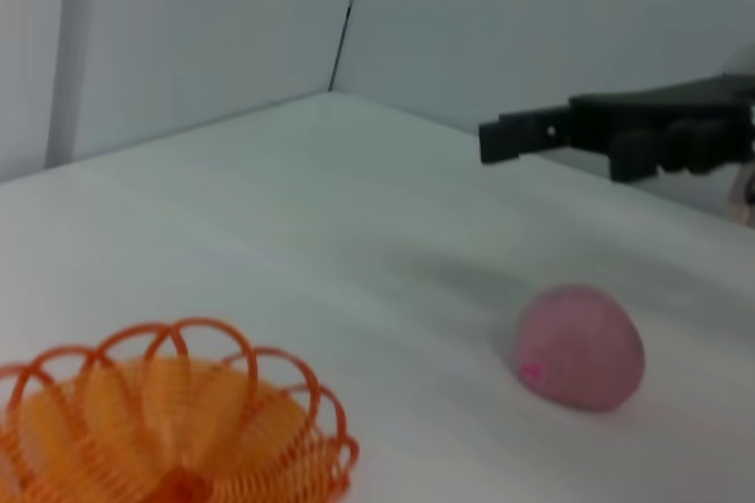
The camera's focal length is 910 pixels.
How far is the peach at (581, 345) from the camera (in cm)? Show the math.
Real size ≈ 6.2 cm
Edge pixels: (556, 403), (605, 291)
Size in pixels = √((605 − 556)² + (403 − 291)²) = 122 px
Distance = focal length × real size ÷ size in pixels = 910 × 6.2 ÷ 122 = 46.2 cm
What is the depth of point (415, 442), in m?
0.420
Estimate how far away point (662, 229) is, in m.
0.754
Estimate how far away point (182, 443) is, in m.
0.335
